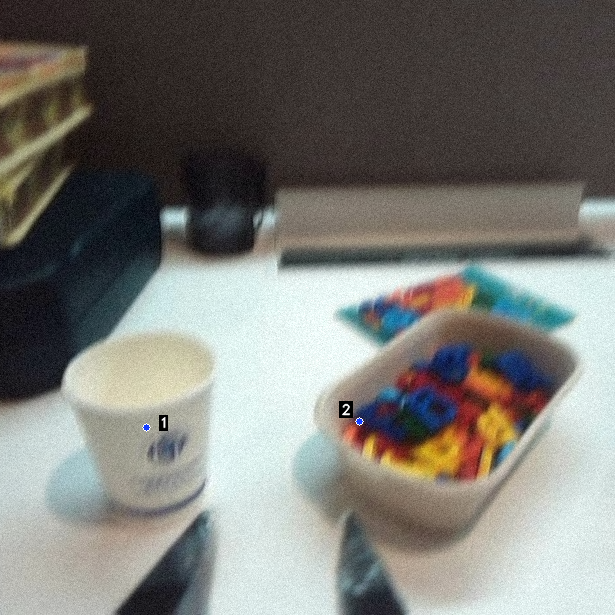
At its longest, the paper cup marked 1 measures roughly 0.10 m.
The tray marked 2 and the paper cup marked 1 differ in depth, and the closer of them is the paper cup.
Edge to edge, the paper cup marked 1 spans 0.06 m.
